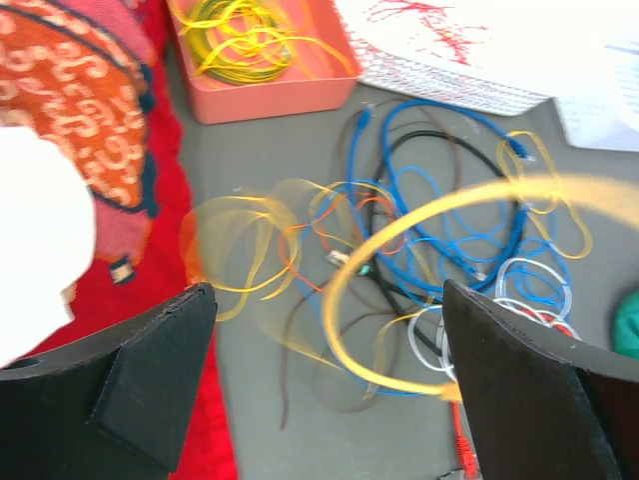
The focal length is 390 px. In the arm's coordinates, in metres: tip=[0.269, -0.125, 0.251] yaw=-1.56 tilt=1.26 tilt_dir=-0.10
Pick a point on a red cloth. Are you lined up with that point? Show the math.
Red cloth: at (103, 304)
Where the gripper would land if it went straight down: (248, 349)
Gap right in the picture ≈ -0.106 m
Gap up in the picture ≈ 0.014 m
Picture right, in the arm's axes = (cos(yaw), sin(yaw)) = (cos(-1.56), sin(-1.56)) = (0.011, -1.000)
Picture up, in the arm's axes = (-sin(yaw), cos(yaw)) = (1.000, 0.011)
Move = gap right * picture right + gap up * picture up = -0.106 * (0.011, -1.000) + 0.014 * (1.000, 0.011) = (0.013, 0.106) m
Target = tip + move = (0.269, -0.125) + (0.013, 0.106) = (0.282, -0.019) m
Distance to move = sqrt(0.013^2 + 0.106^2) = 0.107 m
Lined up (within 0.02 m)? 0.107 >= 0.02, so no
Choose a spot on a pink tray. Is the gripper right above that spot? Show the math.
Pink tray: at (218, 102)
Where the gripper would land if it went straight down: (248, 349)
Gap right in the picture ≈ -0.052 m
Gap up in the picture ≈ 0.228 m
Picture right, in the arm's axes = (cos(yaw), sin(yaw)) = (cos(-1.56), sin(-1.56)) = (0.011, -1.000)
Picture up, in the arm's axes = (-sin(yaw), cos(yaw)) = (1.000, 0.011)
Move = gap right * picture right + gap up * picture up = -0.052 * (0.011, -1.000) + 0.228 * (1.000, 0.011) = (0.227, 0.055) m
Target = tip + move = (0.269, -0.125) + (0.227, 0.055) = (0.496, -0.070) m
Distance to move = sqrt(0.227^2 + 0.055^2) = 0.234 m
Lined up (within 0.02 m)? 0.234 >= 0.02, so no
